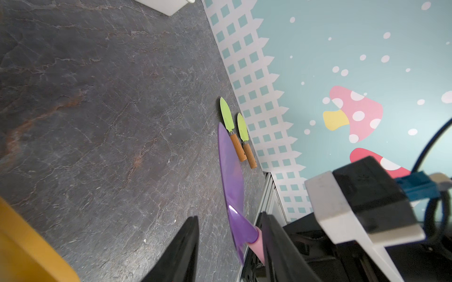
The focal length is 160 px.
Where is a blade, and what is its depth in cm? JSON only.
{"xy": [226, 115], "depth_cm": 49.1}
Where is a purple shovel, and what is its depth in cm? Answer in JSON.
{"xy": [247, 233], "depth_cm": 14.6}
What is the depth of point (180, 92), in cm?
34.3
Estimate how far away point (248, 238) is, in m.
0.15
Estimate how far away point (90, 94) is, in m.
0.20
